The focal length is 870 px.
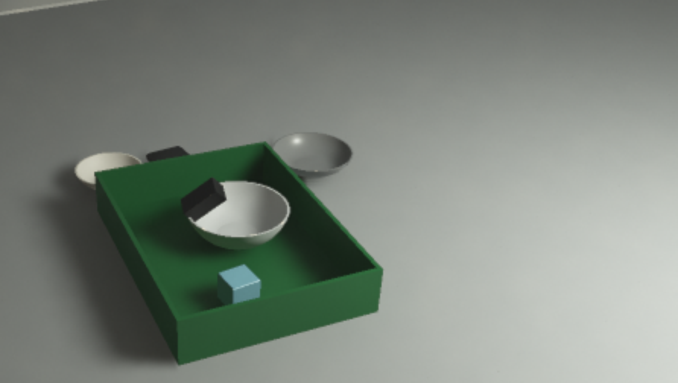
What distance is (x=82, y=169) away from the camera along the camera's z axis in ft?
4.866

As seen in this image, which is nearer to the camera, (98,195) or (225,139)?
(98,195)

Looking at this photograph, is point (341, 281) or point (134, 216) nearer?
point (341, 281)

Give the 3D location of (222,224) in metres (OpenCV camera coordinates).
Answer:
(-0.187, 0.052, 1.396)

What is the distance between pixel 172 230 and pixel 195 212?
85 millimetres

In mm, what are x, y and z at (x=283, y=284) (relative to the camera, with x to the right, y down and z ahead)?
(-82, 138, 1279)

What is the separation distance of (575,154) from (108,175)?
88.6 cm

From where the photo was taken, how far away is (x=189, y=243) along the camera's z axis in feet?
4.427

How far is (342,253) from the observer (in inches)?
51.18

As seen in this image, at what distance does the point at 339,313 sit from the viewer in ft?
3.980

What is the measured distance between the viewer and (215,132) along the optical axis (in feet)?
5.506

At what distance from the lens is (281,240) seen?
4.519ft

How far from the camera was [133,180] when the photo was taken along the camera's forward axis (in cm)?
140.8

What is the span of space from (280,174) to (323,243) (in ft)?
0.544

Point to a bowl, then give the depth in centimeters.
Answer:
[313, 154], 162.4 centimeters

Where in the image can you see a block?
(202, 199)

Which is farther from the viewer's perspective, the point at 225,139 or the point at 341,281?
the point at 225,139

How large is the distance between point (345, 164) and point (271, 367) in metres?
0.503

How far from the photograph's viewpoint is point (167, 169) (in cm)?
143.0
